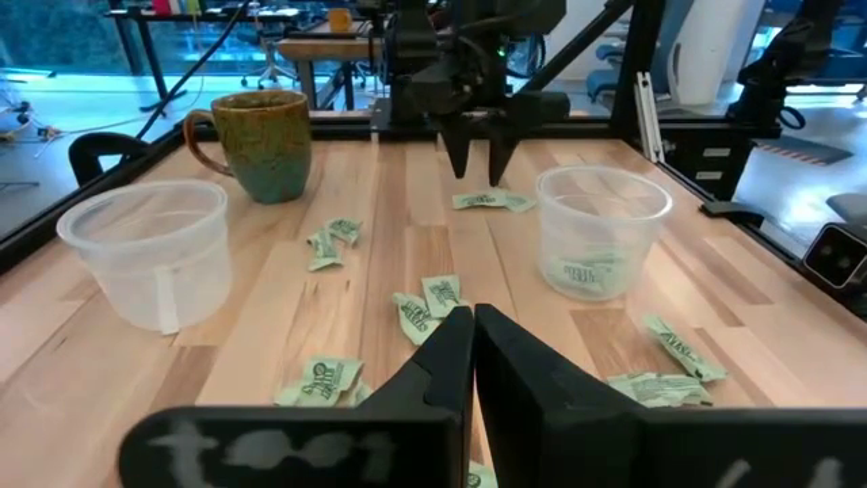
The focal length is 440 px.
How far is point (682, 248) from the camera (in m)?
0.456
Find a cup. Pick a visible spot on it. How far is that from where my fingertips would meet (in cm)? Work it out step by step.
Where the fingertips would meet: at (477, 325), depth ~ 11.0 cm
Cup: at (260, 119), depth ~ 47.2 cm
Ahead = object depth - fingertip depth = 47.2 - 11.0 = 36.2 cm
Right of the fingertips ~ -20.0 cm
Down from the fingertips ~ -15.8 cm
Total distance = sqrt(ahead**2 + right**2 + down**2) = sqrt(36.2**2 + (-20.0)**2 + (-15.8)**2) = 44.3 cm
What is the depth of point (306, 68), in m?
2.097
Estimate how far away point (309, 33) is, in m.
2.197
